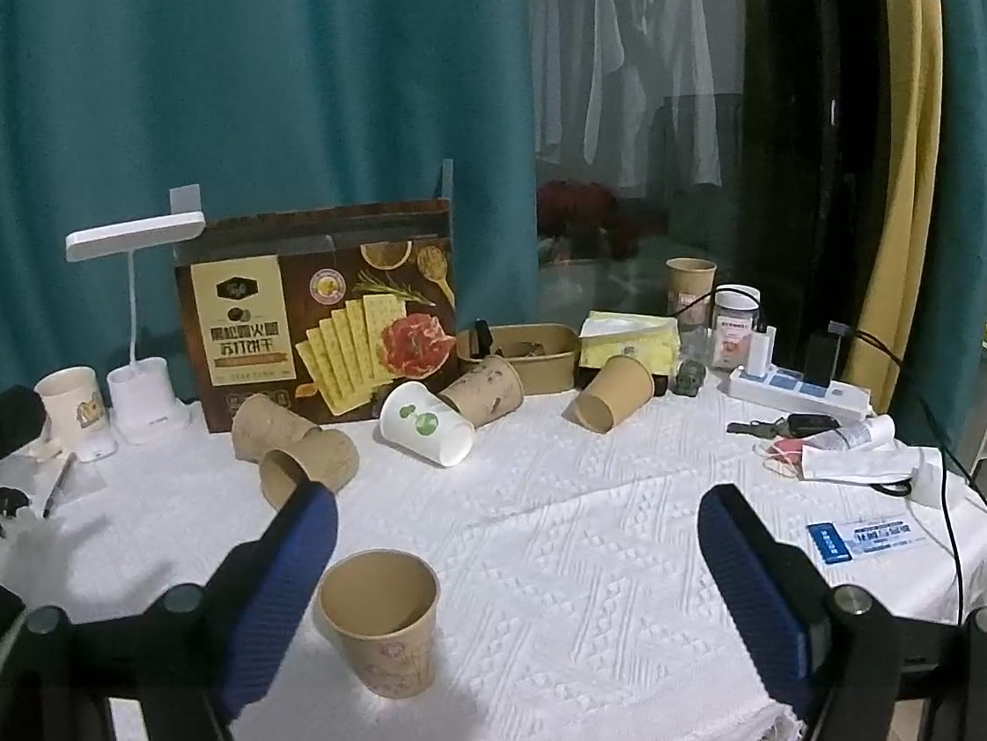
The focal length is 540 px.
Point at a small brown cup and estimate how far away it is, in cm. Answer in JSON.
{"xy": [489, 391], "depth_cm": 60.9}
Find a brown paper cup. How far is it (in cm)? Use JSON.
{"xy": [376, 598], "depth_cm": 31.7}
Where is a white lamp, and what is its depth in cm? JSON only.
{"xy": [142, 391], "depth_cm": 58.1}
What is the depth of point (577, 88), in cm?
121.7
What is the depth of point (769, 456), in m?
0.534
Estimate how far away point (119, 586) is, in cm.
34.2
